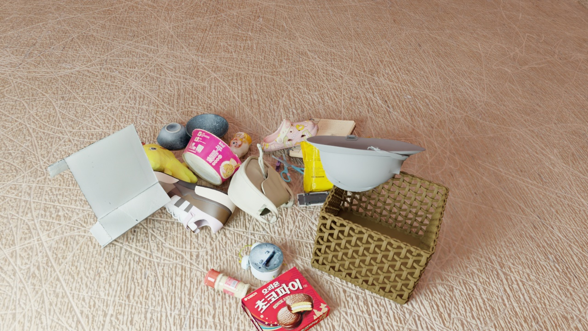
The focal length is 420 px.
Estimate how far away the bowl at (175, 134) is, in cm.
135.2
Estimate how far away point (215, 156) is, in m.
1.167
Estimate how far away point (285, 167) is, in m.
1.281
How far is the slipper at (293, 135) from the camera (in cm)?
133.5
